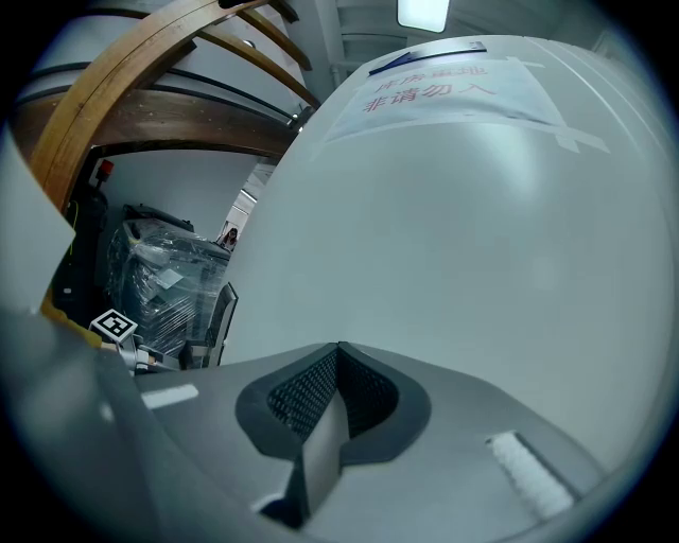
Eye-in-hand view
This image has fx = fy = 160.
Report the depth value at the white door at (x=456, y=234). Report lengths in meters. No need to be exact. about 0.09 m
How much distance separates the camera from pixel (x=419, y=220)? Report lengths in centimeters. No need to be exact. about 10 cm
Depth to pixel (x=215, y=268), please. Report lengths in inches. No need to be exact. about 32 in
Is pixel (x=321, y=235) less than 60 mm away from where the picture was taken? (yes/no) no
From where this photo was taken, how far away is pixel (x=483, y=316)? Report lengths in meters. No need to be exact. about 0.07 m
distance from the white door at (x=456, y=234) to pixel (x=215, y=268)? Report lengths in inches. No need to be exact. about 43 in
